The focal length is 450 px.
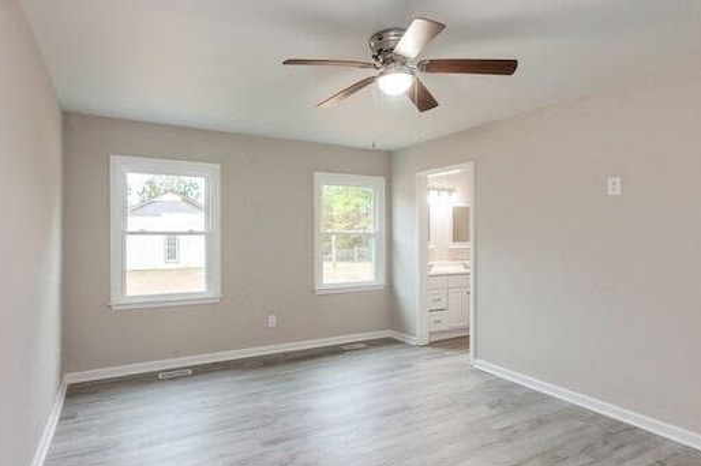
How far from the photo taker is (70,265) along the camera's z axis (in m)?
3.95

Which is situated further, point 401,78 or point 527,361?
point 527,361

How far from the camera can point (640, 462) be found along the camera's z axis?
2.65 m

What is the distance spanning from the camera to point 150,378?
13.3 ft

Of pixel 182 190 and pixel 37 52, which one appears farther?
pixel 182 190

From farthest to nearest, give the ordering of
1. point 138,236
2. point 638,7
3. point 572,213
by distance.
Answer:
point 138,236
point 572,213
point 638,7

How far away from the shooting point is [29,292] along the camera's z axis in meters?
2.29

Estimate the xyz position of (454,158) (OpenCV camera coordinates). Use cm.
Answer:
(111, -79, 479)

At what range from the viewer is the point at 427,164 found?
5185 mm

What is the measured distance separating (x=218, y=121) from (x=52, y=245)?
1.81 metres

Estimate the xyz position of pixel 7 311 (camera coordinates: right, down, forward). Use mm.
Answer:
(-1440, 329, 1834)

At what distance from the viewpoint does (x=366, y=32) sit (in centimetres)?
246

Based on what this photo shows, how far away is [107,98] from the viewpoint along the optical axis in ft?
11.6

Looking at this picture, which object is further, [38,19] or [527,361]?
[527,361]

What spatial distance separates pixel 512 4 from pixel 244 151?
3.24m

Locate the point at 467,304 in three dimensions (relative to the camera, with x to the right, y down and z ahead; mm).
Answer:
(1528, 942, 5906)

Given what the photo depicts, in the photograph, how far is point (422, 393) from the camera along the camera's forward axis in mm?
3747

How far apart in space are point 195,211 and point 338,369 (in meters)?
2.16

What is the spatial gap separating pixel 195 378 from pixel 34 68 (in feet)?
9.10

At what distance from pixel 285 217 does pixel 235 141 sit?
0.99 m

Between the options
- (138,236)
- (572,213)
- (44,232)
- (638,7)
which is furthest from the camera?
(138,236)

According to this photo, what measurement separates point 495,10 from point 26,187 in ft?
8.25

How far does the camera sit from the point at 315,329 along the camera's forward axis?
17.2ft
